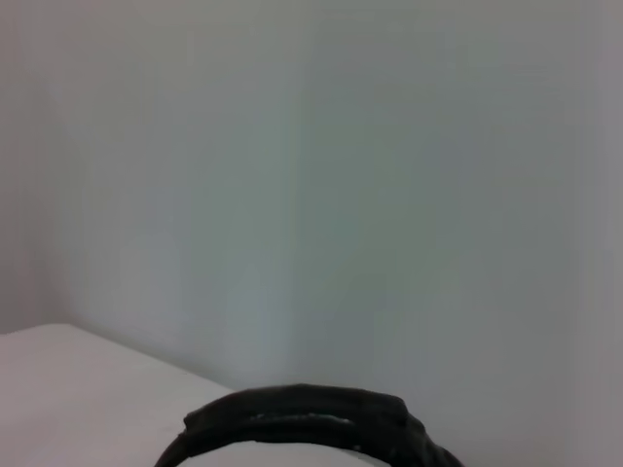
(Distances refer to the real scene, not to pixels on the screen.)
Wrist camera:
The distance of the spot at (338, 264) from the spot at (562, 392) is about 21.9 centimetres.
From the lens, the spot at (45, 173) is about 86.5 centimetres away.
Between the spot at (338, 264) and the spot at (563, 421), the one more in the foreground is the spot at (563, 421).
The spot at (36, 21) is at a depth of 81.4 centimetres.
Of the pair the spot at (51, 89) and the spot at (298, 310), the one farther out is the spot at (51, 89).
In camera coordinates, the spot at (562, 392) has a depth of 44.4 centimetres.
